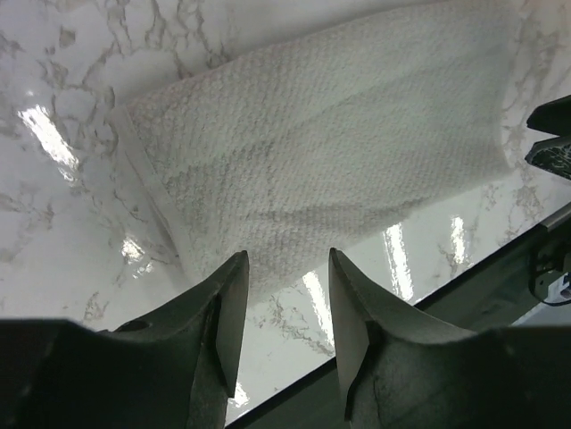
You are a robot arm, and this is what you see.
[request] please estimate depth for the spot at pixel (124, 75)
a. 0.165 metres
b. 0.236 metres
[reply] a.
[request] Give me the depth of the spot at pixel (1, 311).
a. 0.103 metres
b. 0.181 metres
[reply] b.
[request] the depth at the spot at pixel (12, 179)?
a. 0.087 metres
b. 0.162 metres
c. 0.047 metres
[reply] b.
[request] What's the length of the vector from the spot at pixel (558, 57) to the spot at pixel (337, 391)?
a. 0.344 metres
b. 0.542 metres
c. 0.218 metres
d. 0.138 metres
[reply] a.
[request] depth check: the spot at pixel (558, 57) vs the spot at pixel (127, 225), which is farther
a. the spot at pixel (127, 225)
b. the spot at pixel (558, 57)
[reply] b.
